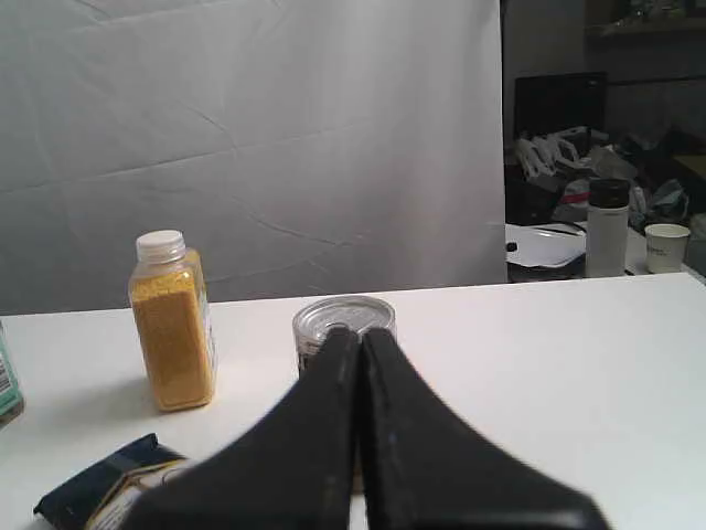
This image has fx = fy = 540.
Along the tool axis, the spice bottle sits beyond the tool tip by 0.330m.
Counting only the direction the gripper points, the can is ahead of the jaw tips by 0.260m.
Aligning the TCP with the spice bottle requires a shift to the left.
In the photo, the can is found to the left of the gripper.
